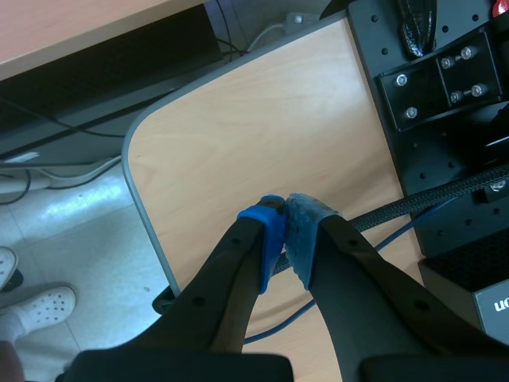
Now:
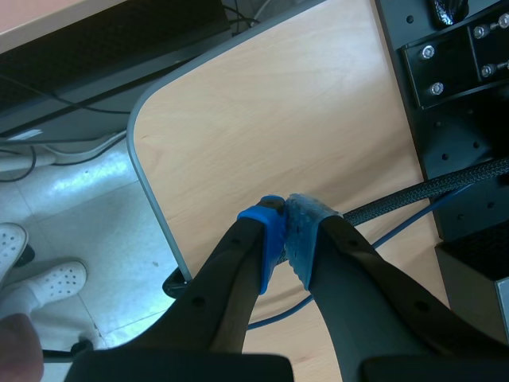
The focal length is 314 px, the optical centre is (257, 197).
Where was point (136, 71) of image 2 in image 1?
[133, 97]
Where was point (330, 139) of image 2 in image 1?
[314, 159]
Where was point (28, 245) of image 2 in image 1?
[17, 269]
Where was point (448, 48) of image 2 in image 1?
[420, 76]
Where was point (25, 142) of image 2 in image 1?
[21, 165]
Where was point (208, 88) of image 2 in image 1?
[200, 111]
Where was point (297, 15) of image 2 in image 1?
[282, 46]
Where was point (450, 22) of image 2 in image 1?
[420, 54]
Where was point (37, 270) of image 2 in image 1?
[25, 296]
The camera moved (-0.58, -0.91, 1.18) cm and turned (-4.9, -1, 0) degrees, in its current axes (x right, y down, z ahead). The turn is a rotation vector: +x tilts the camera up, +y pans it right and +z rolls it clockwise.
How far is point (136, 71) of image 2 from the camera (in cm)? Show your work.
Match in image 1: (133, 97)
Lens distortion: small
Without the rotation = (133, 97) rotated by (4.9, 1, 0) degrees = (135, 67)
Shift in y = 67 − 71 = -4 px, too small to triangulate
Depth ≈ 43.8 cm
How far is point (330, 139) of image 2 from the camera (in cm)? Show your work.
Match in image 1: (314, 159)
Lens distortion: small
Without the rotation = (314, 159) rotated by (4.9, 1, 0) degrees = (321, 131)
Shift in x = 321 − 330 = -9 px, too small to triangulate
Depth ≈ 27.4 cm
